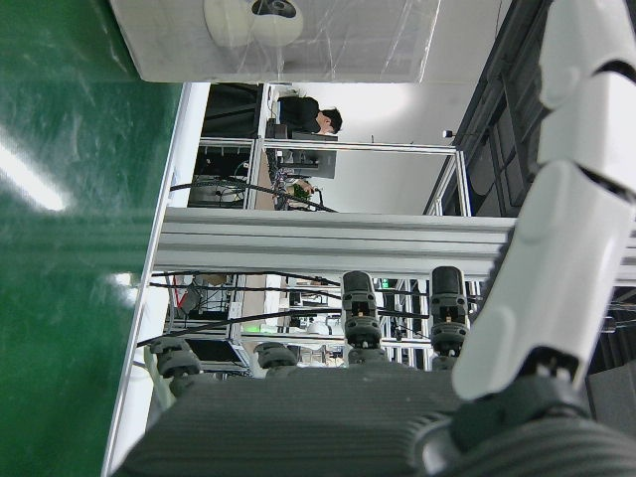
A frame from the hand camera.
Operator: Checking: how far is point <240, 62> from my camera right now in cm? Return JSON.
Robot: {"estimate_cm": 25}
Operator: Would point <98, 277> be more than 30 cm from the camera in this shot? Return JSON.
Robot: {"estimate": false}
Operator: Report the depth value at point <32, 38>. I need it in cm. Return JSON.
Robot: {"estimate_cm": 15}
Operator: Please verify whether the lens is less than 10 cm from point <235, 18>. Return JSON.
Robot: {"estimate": false}
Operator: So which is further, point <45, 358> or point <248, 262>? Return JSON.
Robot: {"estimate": "point <248, 262>"}
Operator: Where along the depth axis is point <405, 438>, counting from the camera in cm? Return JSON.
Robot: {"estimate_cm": 11}
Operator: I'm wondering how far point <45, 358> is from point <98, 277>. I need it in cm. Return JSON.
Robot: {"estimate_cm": 5}
